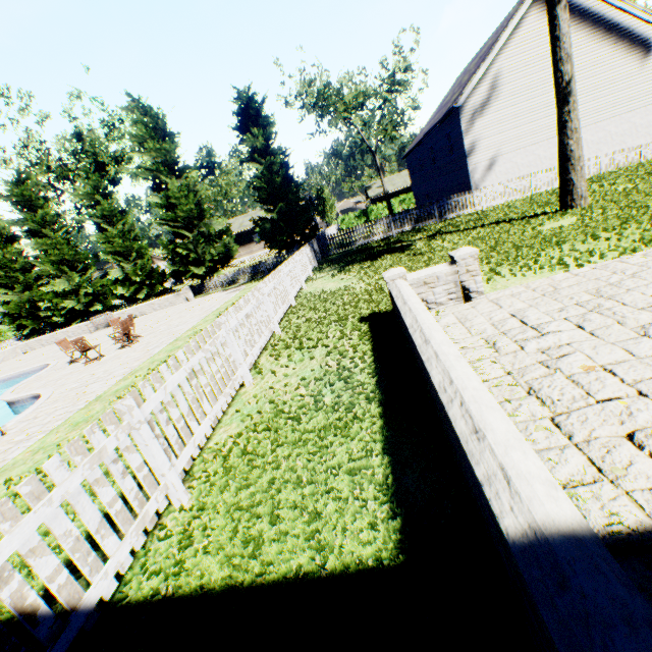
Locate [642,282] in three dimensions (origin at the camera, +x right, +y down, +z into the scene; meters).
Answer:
(4.83, -0.66, 4.97)

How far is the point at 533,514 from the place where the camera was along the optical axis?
150cm

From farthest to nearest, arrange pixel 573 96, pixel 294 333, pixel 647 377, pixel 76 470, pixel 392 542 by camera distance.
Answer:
1. pixel 573 96
2. pixel 294 333
3. pixel 647 377
4. pixel 76 470
5. pixel 392 542

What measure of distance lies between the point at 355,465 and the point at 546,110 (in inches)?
940

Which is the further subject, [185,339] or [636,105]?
[636,105]

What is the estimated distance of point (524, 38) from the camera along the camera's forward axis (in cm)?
1758

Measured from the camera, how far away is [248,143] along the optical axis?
2234 centimetres

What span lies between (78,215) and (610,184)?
4456 cm

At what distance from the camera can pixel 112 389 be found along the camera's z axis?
28.9 feet

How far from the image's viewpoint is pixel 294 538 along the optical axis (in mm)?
2773

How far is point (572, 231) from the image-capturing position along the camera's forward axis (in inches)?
346

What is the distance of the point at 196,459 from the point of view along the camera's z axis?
4332mm

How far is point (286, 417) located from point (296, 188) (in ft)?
77.9

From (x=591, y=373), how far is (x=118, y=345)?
16.7 m

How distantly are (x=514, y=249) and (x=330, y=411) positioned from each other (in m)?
7.53

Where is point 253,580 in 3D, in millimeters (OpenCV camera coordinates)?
(-575, 2006, 2572)

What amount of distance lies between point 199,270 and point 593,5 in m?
27.3

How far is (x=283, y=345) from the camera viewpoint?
771 cm

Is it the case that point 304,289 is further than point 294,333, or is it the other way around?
point 304,289

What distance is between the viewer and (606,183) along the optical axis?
45.0ft

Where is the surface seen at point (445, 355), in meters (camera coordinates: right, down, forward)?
(1.14, 0.28, 3.10)

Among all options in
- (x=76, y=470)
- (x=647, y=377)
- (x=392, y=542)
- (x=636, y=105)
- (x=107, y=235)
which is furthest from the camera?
(x=107, y=235)

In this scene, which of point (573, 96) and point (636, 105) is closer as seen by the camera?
point (573, 96)
